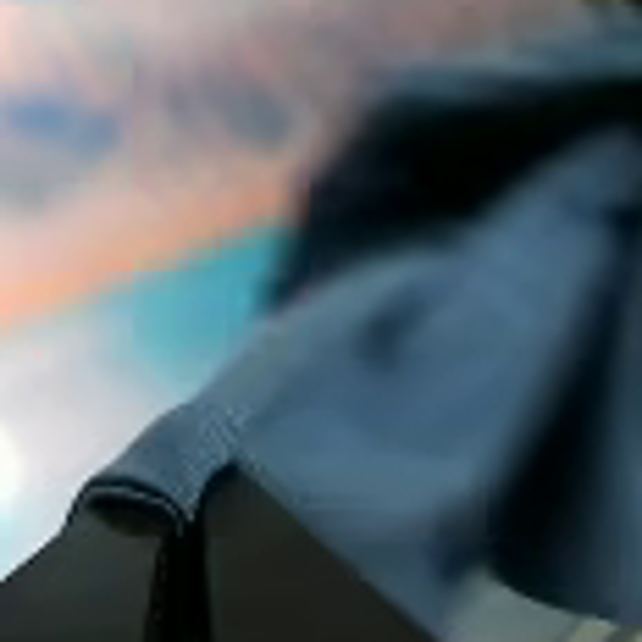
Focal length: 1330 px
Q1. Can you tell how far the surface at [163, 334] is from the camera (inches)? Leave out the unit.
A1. 29.5

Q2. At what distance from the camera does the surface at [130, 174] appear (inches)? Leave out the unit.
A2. 31.5

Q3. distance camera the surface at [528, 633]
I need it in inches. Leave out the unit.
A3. 31.7

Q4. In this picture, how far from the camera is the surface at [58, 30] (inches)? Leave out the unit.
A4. 32.8

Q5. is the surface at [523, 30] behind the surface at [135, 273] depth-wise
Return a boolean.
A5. True

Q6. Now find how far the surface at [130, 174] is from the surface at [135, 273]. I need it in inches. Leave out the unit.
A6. 2.9

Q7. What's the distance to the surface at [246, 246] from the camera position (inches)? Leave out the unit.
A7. 32.3

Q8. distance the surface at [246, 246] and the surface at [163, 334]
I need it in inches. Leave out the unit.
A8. 3.9

